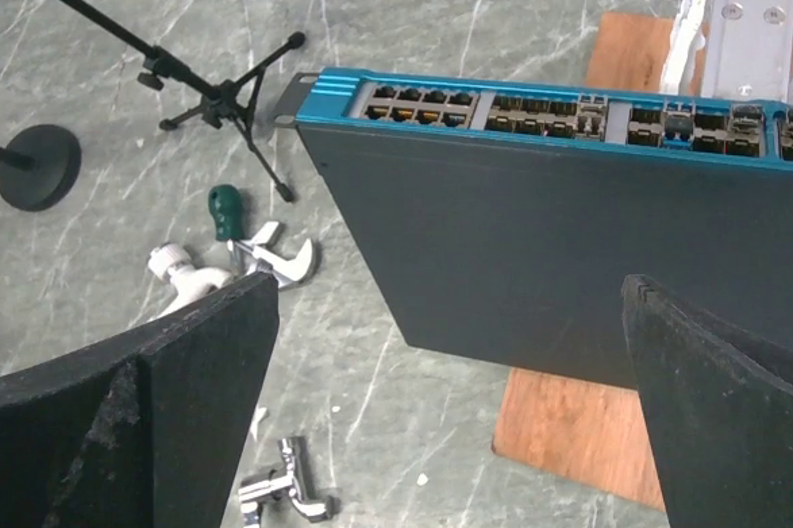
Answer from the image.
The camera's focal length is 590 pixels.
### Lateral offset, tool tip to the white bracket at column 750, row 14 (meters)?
Right by 0.148 meters.

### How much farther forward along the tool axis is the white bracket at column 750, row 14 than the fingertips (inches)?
Around 7.3 inches.

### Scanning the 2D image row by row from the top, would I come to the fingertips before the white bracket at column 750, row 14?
No.

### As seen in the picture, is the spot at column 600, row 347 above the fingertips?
No.

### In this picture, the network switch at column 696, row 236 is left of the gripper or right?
Right.

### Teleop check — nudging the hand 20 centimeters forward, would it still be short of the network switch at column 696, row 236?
No.

